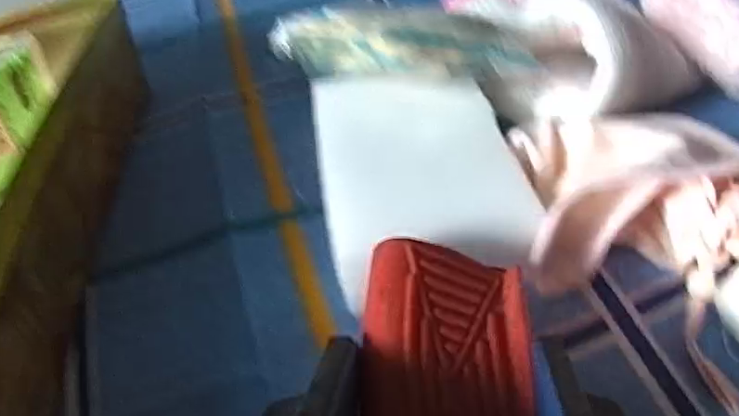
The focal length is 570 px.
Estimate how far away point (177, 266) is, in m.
0.168
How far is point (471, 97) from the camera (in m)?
0.185
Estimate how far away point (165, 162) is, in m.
0.203
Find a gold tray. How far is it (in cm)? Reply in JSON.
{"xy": [33, 251], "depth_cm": 13.1}
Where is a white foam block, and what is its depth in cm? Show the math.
Position in the image: (415, 159)
Edge pixels: (323, 202), (506, 144)
Size in pixels = sqrt((506 - 323)**2 + (202 - 144)**2) = 192 px
Real size ~ 5.7 cm
Distance from the camera = focal length * real size / size in pixels = 570 * 5.7 / 192 = 16.9 cm
